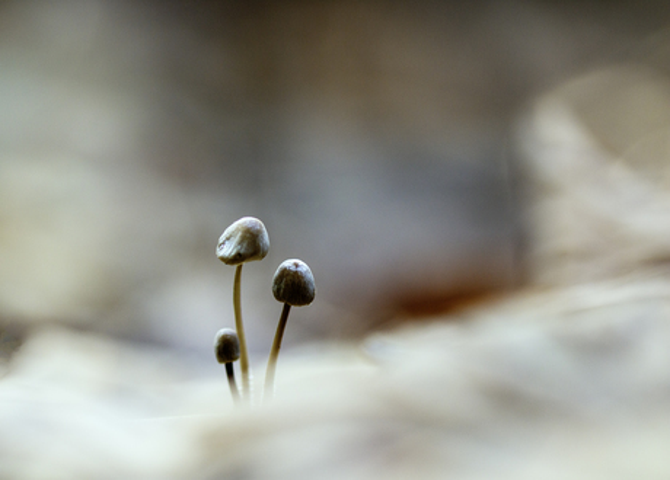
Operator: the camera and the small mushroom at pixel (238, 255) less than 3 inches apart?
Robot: No.
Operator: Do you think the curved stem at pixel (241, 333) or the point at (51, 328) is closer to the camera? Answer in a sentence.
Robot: Between the curved stem at pixel (241, 333) and the point at (51, 328), the lens is nearest to the curved stem at pixel (241, 333).
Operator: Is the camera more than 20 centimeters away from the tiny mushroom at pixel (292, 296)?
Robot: No.
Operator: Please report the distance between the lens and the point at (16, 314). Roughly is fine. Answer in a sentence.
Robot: Relative to the camera, the point at (16, 314) sits at a depth of 17 centimeters.
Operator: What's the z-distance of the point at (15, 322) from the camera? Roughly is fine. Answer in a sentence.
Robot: From the viewpoint of this photo, the point at (15, 322) is 17 centimeters away.
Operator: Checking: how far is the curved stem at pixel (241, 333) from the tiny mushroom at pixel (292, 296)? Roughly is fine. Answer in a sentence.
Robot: The distance of the curved stem at pixel (241, 333) from the tiny mushroom at pixel (292, 296) is about 2 centimeters.
